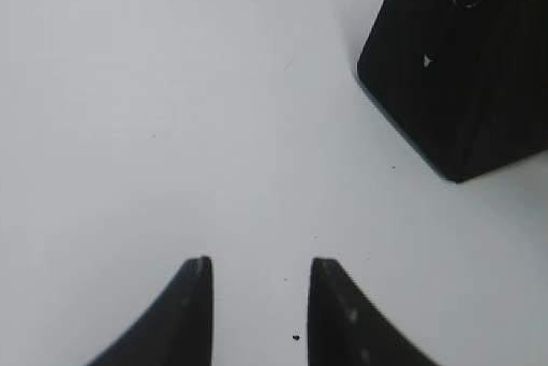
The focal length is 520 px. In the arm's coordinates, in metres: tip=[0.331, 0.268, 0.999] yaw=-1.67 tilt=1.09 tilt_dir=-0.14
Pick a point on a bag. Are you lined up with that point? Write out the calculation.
Bag: at (486, 56)
Where the gripper would land if lowered vertically: below the picture
Error right in the picture ≈ 0.158 m
Error up in the picture ≈ 0.230 m
Picture right, in the arm's axes = (cos(yaw), sin(yaw)) = (cos(-1.67), sin(-1.67)) = (-0.099, -0.995)
Picture up, in the arm's axes = (-sin(yaw), cos(yaw)) = (0.995, -0.099)
Move = error right · picture right + error up · picture up = 0.158 · (-0.099, -0.995) + 0.230 · (0.995, -0.099) = (0.213, -0.180) m
Goal = tip + move = (0.331, 0.268) + (0.213, -0.180) = (0.544, 0.088) m
Length of the move = √(0.213² + (-0.180)²) = 0.279 m
Lined up (within 0.02 m)? 0.279 ≥ 0.02, so no
